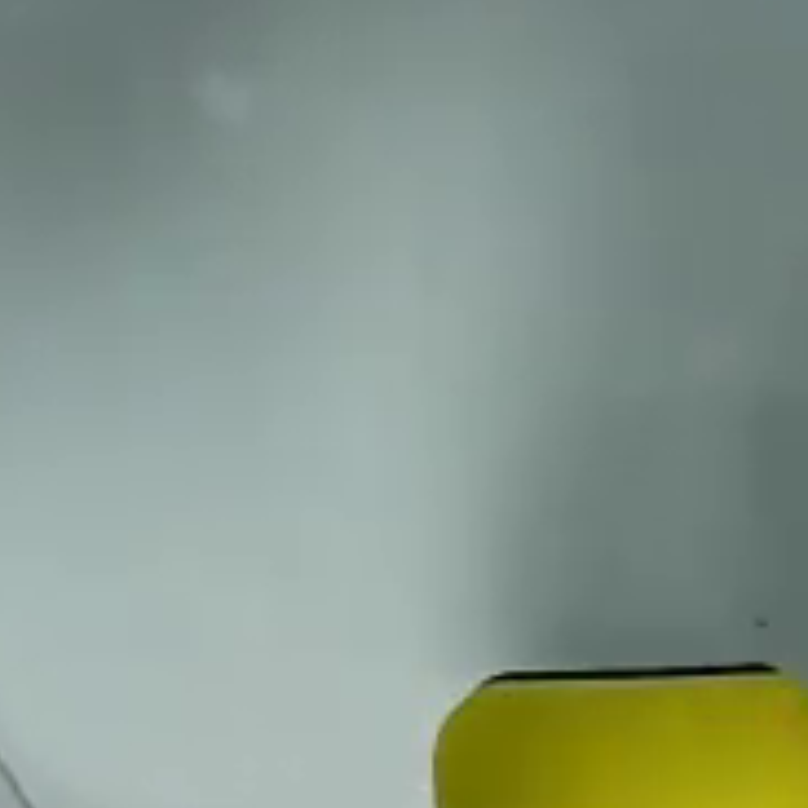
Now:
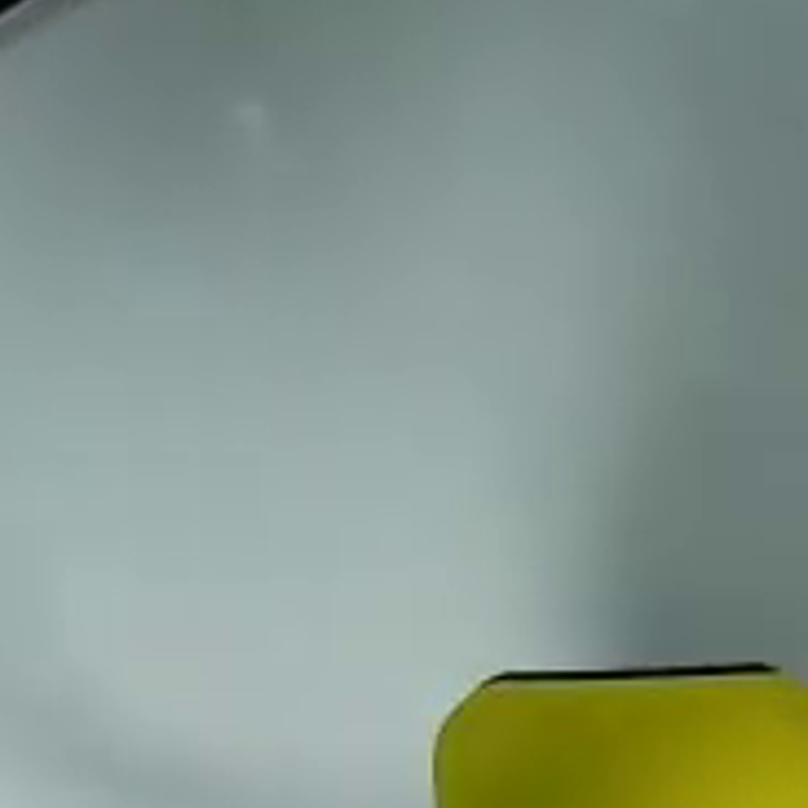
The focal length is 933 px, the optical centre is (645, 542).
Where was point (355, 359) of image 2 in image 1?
[454, 18]
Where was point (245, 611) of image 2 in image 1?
[389, 256]
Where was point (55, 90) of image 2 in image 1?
out of view
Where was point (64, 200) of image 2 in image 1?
out of view
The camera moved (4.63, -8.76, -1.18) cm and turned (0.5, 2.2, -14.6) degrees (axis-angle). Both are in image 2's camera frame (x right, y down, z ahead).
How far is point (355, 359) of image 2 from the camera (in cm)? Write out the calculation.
Match in image 1: (454, 18)
Lens distortion: too large to triangulate
Estimated depth ≈ 20.2 cm
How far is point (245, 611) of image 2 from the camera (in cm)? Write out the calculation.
Match in image 1: (389, 256)
Lens distortion: too large to triangulate
Estimated depth ≈ 19.8 cm
